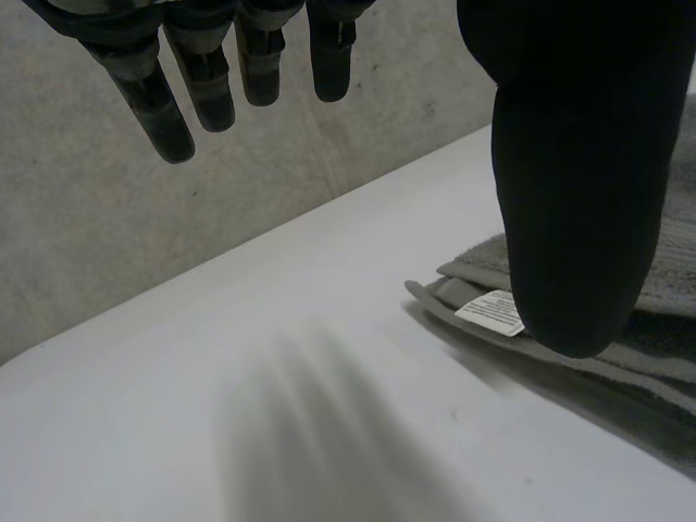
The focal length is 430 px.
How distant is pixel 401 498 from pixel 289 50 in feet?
2.053

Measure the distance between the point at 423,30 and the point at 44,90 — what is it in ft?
1.850

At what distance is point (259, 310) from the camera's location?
42.0 centimetres

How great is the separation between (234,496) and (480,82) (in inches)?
30.44

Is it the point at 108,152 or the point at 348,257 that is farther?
the point at 108,152

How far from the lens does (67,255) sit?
1.939 feet

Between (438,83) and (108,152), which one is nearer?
(108,152)

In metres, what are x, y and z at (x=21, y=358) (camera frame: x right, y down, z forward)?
(-0.450, 0.129, 0.580)

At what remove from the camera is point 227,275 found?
560 mm

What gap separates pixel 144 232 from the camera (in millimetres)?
621

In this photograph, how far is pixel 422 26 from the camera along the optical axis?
0.704 m

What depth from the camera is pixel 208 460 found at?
25.6 cm

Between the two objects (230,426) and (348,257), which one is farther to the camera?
(348,257)

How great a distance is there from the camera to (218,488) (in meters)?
0.232

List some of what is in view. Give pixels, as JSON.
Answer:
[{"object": "label", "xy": [492, 311]}]

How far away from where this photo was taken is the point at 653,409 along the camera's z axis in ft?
0.591

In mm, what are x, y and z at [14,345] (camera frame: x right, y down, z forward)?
(-469, 113, 594)

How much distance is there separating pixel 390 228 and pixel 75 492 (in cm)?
36.2
